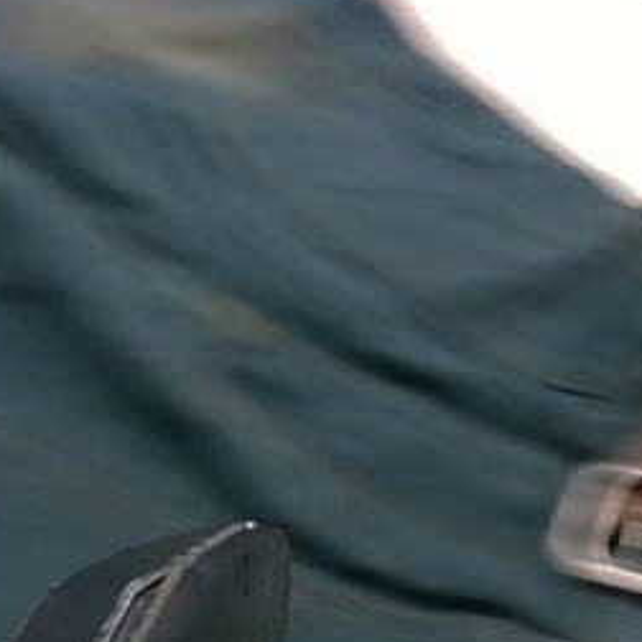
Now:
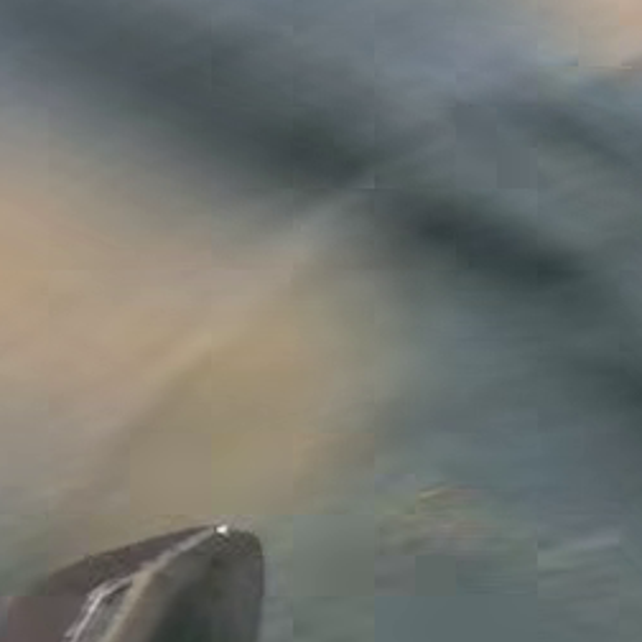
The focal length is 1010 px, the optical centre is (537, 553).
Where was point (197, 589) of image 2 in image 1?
on the gripper
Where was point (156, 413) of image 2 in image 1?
out of view
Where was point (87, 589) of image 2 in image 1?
on the gripper
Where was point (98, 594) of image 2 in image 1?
on the gripper
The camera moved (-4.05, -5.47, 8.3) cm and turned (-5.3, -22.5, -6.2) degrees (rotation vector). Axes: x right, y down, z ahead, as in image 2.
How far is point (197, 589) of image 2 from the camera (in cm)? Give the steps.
Same point in image 1: it moves with the camera, so can't triangulate
Depth ~ 8.1 cm
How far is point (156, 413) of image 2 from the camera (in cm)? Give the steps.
Same point in image 1: out of view, so can't triangulate
Depth ~ 21.2 cm
